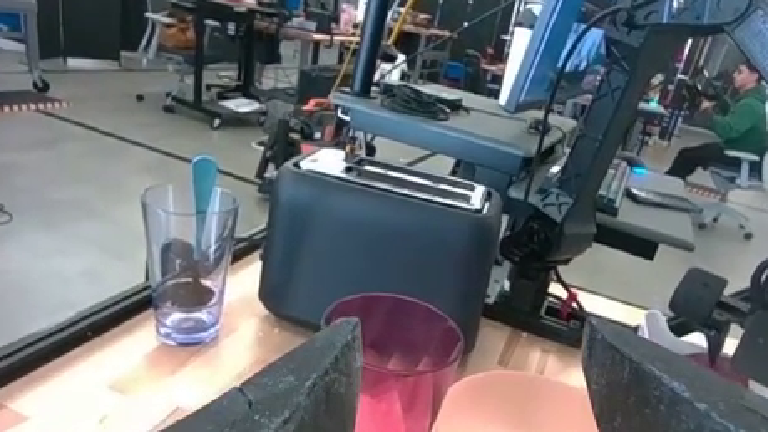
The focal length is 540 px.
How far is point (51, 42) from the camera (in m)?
4.44
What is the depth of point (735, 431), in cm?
6.3
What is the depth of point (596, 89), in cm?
58.6
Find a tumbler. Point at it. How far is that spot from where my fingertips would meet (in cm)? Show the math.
Where the fingertips would meet: pixel (475, 341), depth ≈ 11.0 cm
Tumbler: pixel (188, 233), depth ≈ 49.3 cm
Ahead = object depth − fingertip depth = 49.3 − 11.0 = 38.3 cm
Right of the fingertips ≈ -22.6 cm
Down from the fingertips ≈ -3.0 cm
Distance = √(ahead² + right² + down²) = √(38.3² + (-22.6)² + (-3.0)²) = 44.6 cm
